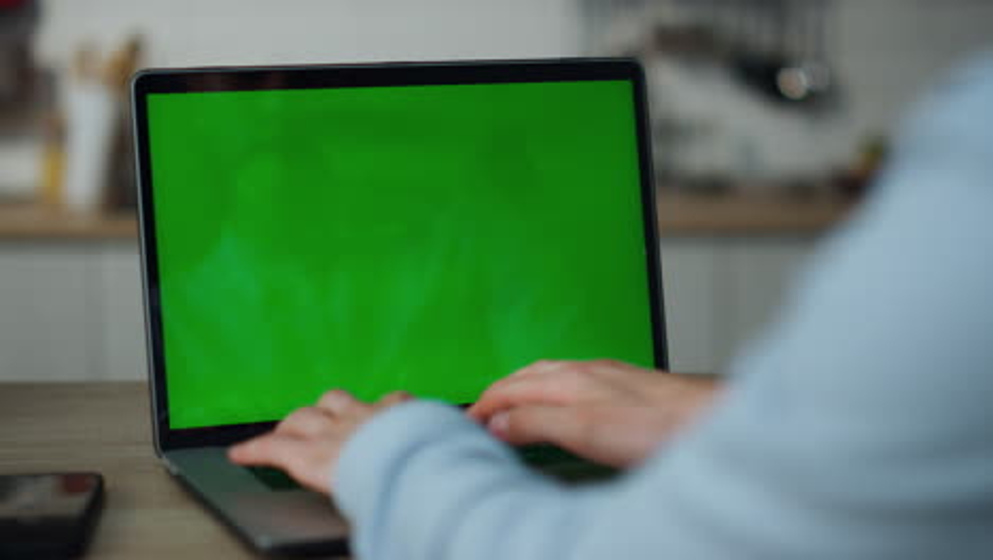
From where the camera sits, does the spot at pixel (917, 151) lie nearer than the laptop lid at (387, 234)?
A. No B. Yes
B. Yes

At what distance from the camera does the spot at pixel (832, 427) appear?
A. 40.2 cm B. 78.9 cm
B. 78.9 cm

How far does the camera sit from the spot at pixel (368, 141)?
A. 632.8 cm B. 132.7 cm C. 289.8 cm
B. 132.7 cm

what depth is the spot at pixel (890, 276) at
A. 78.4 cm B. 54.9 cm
A. 78.4 cm

